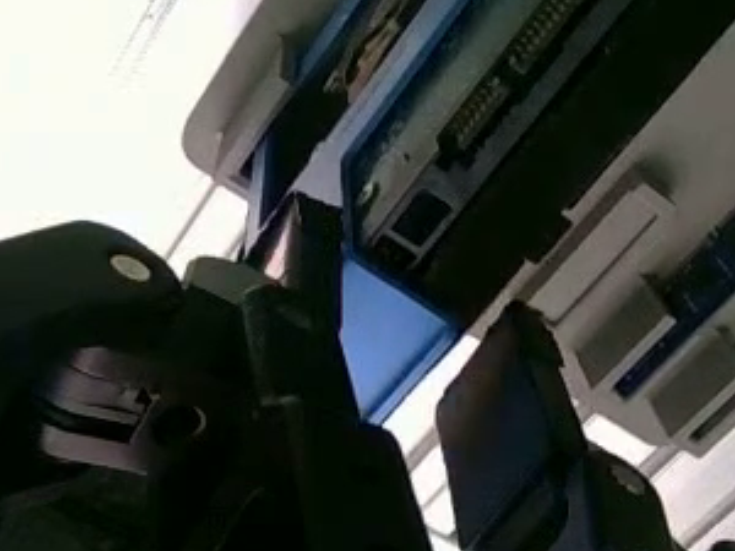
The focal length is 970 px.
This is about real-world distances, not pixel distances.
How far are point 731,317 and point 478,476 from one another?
0.218 m

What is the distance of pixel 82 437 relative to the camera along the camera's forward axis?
104mm

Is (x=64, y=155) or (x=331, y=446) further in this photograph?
(x=64, y=155)

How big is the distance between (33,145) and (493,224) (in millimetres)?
198

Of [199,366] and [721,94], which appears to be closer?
[199,366]

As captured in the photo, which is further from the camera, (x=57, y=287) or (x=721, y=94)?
(x=721, y=94)

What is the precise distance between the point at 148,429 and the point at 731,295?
0.762 feet

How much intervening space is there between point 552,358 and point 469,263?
0.019m

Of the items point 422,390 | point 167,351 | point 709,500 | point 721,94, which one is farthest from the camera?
point 709,500

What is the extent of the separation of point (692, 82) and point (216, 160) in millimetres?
141

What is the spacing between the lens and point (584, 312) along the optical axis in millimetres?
318

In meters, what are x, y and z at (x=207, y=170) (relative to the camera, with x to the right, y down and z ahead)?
(-0.049, -0.032, 0.297)

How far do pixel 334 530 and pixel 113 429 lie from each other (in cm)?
3.5

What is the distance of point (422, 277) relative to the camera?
14.7 cm

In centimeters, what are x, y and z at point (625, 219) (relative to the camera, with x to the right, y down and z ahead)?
(7.9, -1.7, 30.1)

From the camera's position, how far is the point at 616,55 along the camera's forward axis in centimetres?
13.4

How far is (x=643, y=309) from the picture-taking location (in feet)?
1.022

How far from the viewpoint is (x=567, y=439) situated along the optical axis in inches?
5.06

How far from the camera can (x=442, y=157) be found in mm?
140

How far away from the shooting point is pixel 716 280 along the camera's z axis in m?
0.303

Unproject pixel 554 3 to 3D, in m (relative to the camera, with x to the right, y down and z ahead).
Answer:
(0.025, -0.037, 0.136)

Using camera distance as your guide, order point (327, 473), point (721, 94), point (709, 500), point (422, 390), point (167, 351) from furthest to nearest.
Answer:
1. point (709, 500)
2. point (422, 390)
3. point (721, 94)
4. point (167, 351)
5. point (327, 473)

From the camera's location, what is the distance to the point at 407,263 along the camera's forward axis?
0.147m
